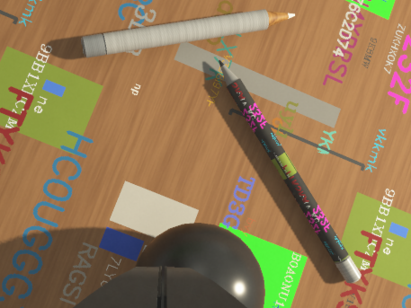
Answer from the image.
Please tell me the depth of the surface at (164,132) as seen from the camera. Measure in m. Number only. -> 0.239
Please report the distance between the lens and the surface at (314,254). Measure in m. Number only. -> 0.247
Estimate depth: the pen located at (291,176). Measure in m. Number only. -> 0.242
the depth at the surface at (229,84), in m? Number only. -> 0.243
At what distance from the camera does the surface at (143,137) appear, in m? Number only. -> 0.237
